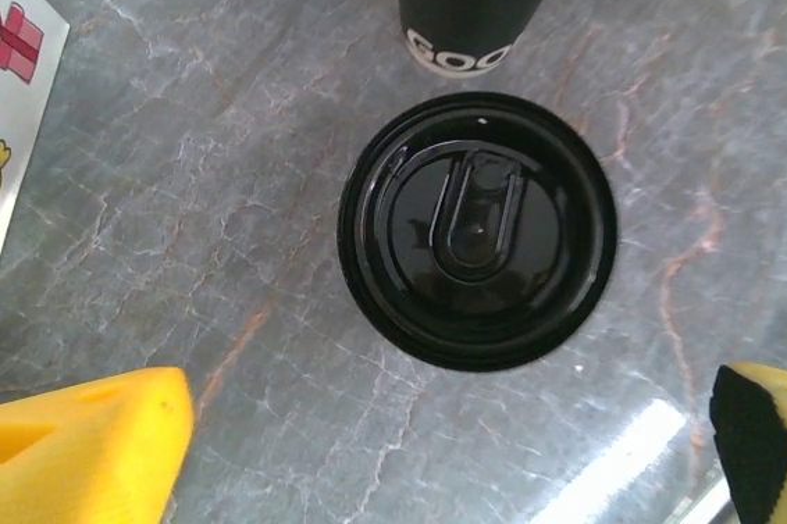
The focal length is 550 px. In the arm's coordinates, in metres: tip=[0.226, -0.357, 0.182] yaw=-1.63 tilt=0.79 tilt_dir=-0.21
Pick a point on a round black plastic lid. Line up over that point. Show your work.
Round black plastic lid: pixel (477, 238)
Where the gripper would land: (397, 383)
Offset right in the picture: about 0.024 m
Offset up in the picture: about 0.050 m
Picture right, in the arm's axes = (cos(yaw), sin(yaw)) = (cos(-1.63), sin(-1.63)) = (-0.059, -0.998)
Picture up, in the arm's axes = (-sin(yaw), cos(yaw)) = (0.998, -0.059)
Move = offset right * picture right + offset up * picture up = 0.024 * (-0.059, -0.998) + 0.050 * (0.998, -0.059) = (0.048, -0.027) m
Target = tip + move = (0.226, -0.357) + (0.048, -0.027) = (0.274, -0.384) m
Distance to move = sqrt(0.048^2 + (-0.027)^2) = 0.055 m
Lined up before the move (within 0.02 m)? 0.055 >= 0.02, so no
